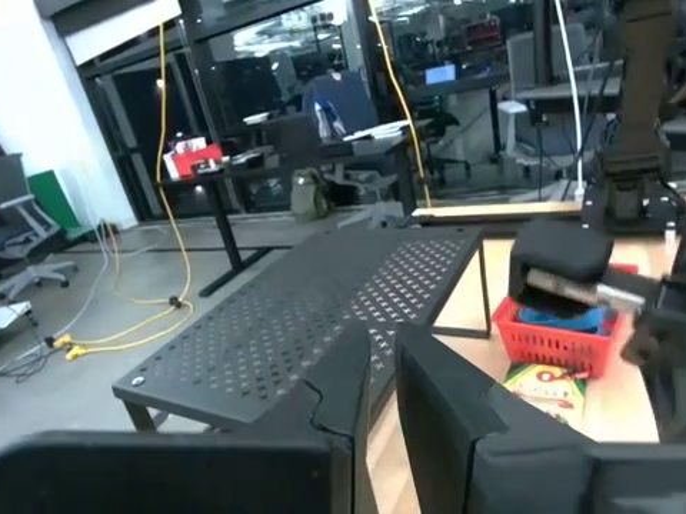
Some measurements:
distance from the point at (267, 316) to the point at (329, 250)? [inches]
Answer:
Approx. 4.3 in
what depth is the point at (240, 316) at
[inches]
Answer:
Approx. 15.2 in
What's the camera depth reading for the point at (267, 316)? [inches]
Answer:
Approx. 14.6 in
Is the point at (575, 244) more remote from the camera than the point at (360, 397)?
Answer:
Yes
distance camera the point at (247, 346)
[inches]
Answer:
Approx. 13.4 in
